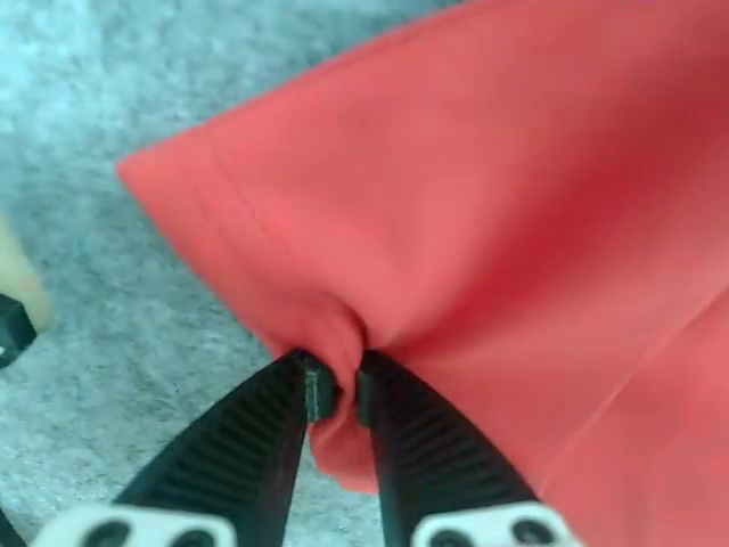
Say which is more distant from the camera: pixel (108, 452) or pixel (190, 91). Answer in a sentence.
=> Between pixel (108, 452) and pixel (190, 91), the one lying at greater depth is pixel (108, 452).
What's the distance from my viewpoint to pixel (644, 121)? Tell me briefly.
=> Pixel (644, 121) lies at roughly 77 mm from the camera.
How far back from the lens is pixel (9, 130)? Tell me briefly.
=> The image puts pixel (9, 130) at a depth of 90 mm.
Work out how far pixel (615, 269) is from the camera's viewpoint. Tell me briefly.
=> Pixel (615, 269) sits 91 mm from the camera.
How far is pixel (177, 523) from me, looking through this camera? Tell me briefly.
=> The camera sees pixel (177, 523) at a depth of 72 mm.
Distance of pixel (50, 51) from the lens? Answer in a sentence.
=> The distance between the camera and pixel (50, 51) comes out to 81 mm.
